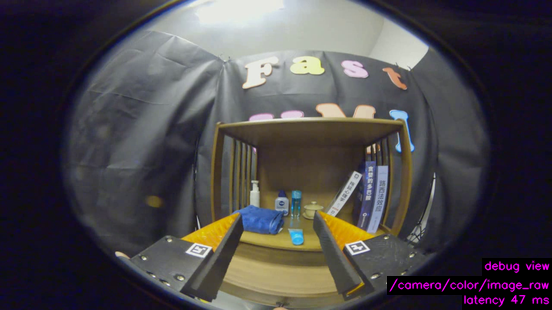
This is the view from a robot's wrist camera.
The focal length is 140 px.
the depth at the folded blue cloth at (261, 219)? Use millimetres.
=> About 391 millimeters.
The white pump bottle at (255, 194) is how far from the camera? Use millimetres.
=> About 586 millimeters.
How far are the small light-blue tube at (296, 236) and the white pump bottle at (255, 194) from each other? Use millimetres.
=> About 314 millimeters.
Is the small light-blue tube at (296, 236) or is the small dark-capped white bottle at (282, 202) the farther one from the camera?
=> The small dark-capped white bottle.
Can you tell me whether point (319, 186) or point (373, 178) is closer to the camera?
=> Point (373, 178).
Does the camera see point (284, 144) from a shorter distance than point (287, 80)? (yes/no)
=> Yes.
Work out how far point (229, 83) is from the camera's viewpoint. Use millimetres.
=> About 862 millimeters.
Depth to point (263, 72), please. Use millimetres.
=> About 843 millimeters.
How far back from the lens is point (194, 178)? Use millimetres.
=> About 691 millimeters.
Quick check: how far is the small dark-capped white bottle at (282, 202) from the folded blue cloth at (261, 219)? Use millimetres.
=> About 198 millimeters.
